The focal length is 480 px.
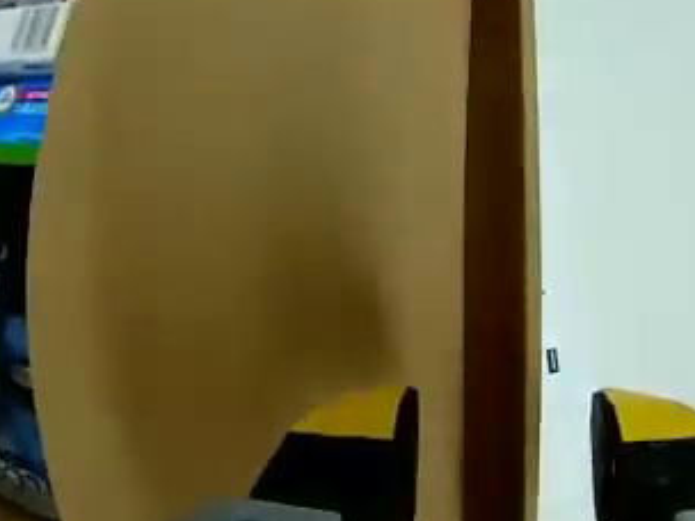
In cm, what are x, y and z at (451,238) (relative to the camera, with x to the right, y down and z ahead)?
(3.4, -0.7, 15.5)

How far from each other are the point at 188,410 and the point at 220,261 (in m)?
0.05

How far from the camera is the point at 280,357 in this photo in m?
0.15

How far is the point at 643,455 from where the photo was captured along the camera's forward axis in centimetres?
7.3

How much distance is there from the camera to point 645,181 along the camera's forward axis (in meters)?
0.23

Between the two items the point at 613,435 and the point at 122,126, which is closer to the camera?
the point at 613,435

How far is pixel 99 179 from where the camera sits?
145 mm

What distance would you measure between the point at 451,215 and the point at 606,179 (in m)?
0.13

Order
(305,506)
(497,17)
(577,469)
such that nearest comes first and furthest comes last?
(305,506) < (497,17) < (577,469)

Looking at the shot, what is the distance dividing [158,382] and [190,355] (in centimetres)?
1.5

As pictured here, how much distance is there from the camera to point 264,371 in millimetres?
149

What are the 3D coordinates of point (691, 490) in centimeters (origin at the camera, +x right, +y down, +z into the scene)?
(5.3, 4.3, 6.0)

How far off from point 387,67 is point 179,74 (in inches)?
2.83

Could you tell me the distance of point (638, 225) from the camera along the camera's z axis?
0.737 feet

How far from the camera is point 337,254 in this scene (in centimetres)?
15.2

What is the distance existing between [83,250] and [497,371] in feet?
0.45

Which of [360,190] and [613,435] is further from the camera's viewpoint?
[360,190]

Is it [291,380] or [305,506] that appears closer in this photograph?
[305,506]

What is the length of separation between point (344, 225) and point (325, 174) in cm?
1.7

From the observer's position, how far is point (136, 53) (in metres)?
0.15

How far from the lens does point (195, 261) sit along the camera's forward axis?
148 millimetres

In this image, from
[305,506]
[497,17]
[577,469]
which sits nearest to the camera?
[305,506]

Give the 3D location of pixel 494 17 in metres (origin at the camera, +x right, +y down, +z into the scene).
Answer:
(0.045, -0.078, 0.135)
